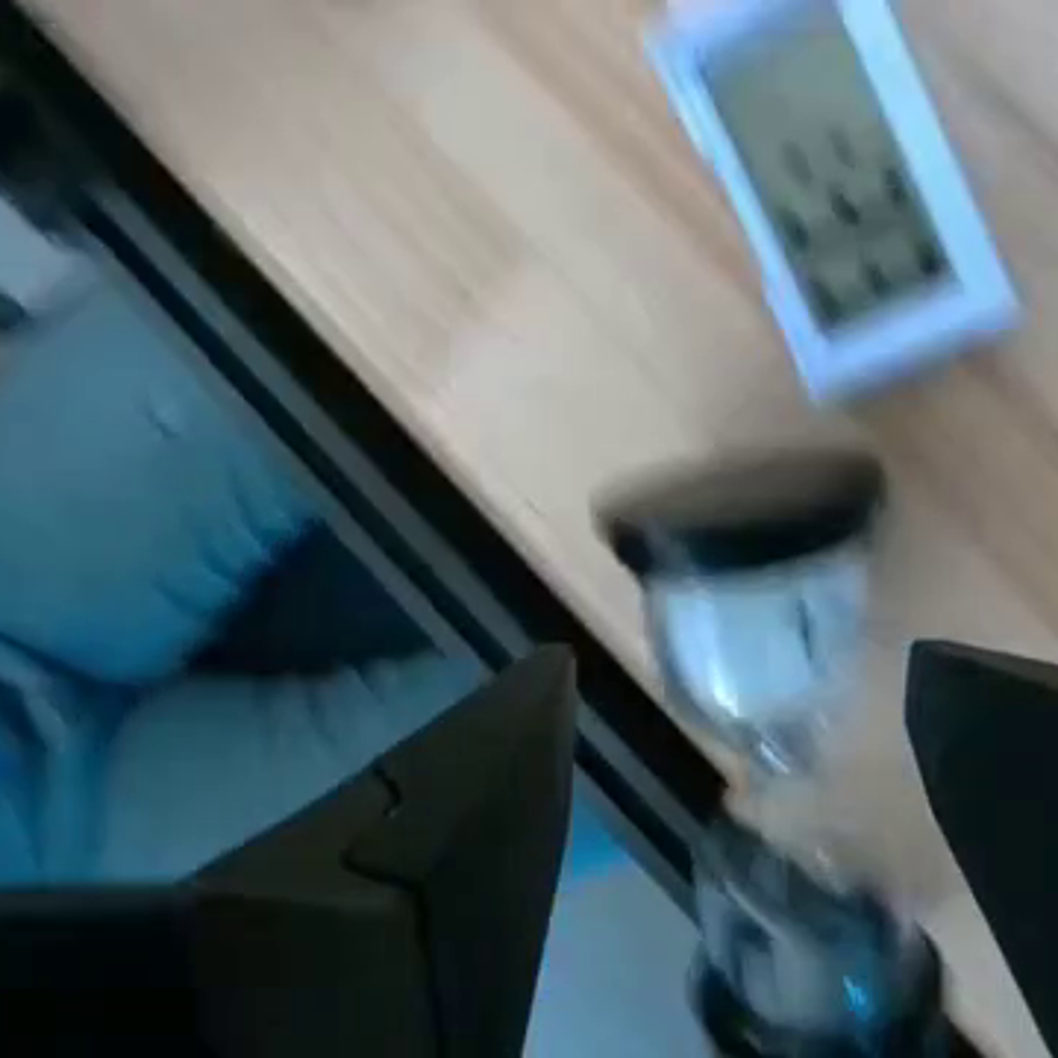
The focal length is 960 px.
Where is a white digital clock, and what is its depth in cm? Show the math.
Position in the image: (789, 72)
Opposite edges: (741, 216), (938, 130)
Span in the image = √((938 - 741)² + (216 - 130)²) = 215 px
Physical span ≈ 3.1 cm
Distance from the camera = focal length × physical span / span in the image = 960 × 3.1 / 215 = 13.8 cm
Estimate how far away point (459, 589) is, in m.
0.204
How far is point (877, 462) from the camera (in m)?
0.168
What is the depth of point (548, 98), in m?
0.170
